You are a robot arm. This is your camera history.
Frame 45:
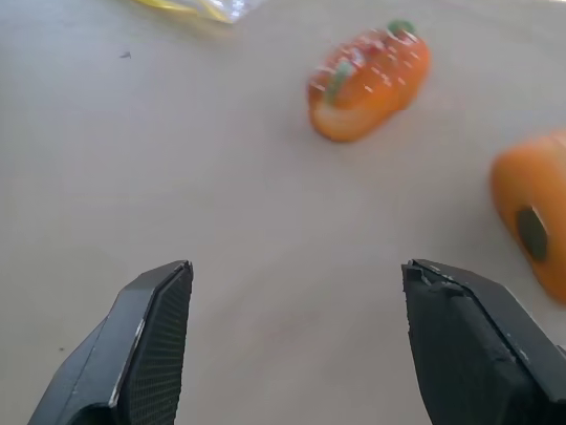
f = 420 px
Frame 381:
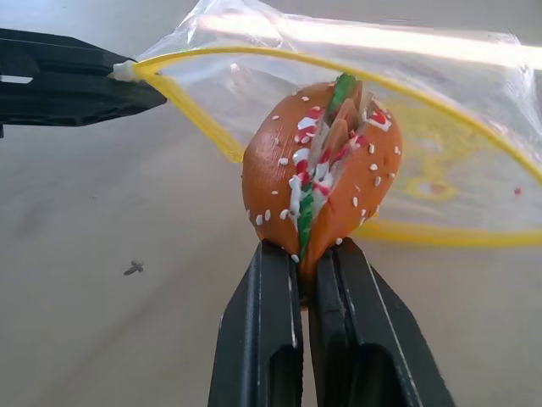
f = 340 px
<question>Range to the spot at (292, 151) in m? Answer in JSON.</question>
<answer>{"result_m": 0.082}</answer>
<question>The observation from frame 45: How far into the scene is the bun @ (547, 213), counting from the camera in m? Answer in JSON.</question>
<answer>{"result_m": 0.160}</answer>
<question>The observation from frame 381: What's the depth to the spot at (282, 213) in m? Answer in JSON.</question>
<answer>{"result_m": 0.077}</answer>
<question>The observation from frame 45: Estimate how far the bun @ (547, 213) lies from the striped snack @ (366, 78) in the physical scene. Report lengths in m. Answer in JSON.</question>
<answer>{"result_m": 0.098}</answer>
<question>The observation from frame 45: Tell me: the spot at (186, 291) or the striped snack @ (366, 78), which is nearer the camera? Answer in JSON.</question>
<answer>{"result": "spot at (186, 291)"}</answer>
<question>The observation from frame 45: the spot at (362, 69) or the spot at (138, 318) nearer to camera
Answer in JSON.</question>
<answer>{"result": "spot at (138, 318)"}</answer>
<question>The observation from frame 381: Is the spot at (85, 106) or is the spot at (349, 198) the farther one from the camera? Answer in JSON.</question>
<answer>{"result": "spot at (85, 106)"}</answer>
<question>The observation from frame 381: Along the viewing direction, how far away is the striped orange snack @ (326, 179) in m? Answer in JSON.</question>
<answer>{"result_m": 0.078}</answer>
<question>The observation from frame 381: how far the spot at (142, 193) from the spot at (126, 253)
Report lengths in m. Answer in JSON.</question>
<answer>{"result_m": 0.034}</answer>
